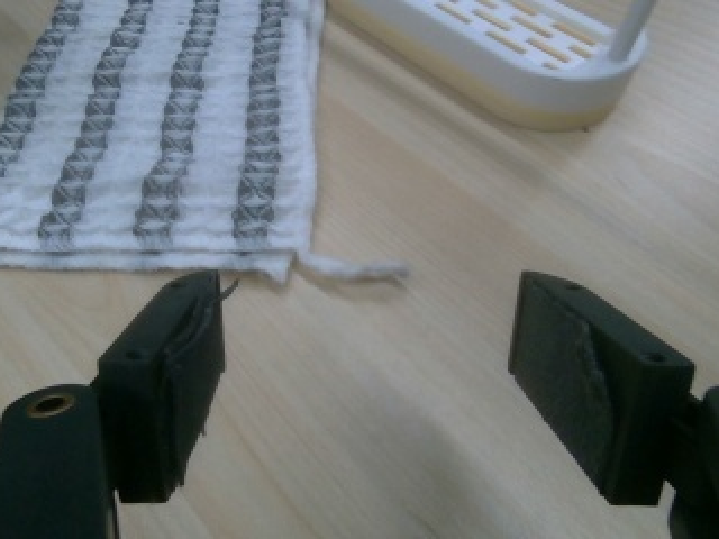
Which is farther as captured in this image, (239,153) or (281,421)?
(239,153)

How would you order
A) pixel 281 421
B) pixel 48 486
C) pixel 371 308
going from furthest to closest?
pixel 371 308 → pixel 281 421 → pixel 48 486

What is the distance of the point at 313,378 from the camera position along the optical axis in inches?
5.80

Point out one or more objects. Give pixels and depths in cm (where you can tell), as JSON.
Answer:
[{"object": "short hem", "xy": [151, 135], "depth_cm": 19.1}, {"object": "loose thread", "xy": [353, 268]}]

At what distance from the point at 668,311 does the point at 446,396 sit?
0.08m

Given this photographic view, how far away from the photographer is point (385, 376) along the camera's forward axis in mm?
148

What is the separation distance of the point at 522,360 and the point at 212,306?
0.06 meters

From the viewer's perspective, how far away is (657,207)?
7.32 inches

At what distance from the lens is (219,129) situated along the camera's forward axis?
19.5 centimetres

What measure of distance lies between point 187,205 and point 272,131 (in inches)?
1.84

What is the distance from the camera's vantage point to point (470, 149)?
0.20m

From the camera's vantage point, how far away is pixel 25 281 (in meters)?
0.16

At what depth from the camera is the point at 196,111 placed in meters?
0.20

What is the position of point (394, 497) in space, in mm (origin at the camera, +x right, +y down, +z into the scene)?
(9, 60, 130)

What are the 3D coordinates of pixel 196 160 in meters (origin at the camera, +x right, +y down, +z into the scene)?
(-0.063, -0.042, 0.184)

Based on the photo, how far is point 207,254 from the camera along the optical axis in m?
0.17

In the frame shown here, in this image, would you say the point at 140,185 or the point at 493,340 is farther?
the point at 140,185

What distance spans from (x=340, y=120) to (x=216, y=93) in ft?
0.18
